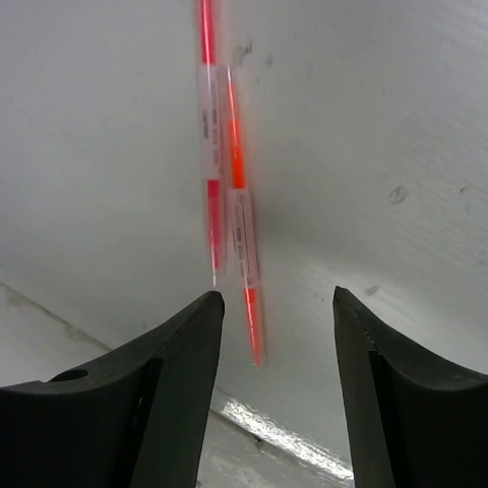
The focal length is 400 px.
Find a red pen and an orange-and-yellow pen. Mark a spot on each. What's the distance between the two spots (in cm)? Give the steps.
Red pen: at (206, 68), depth ≈ 17.4 cm
Orange-and-yellow pen: at (239, 192), depth ≈ 18.8 cm
Offset across the image ≈ 5.4 cm
Depth offset = 18.8 - 17.4 = 1.4 cm
Total distance = √(offset across the image² + depth offset²) = √(5.4² + 1.4²) = 5.6 cm
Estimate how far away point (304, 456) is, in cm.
22.7
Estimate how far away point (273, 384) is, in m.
0.216
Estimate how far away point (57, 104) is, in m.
0.195
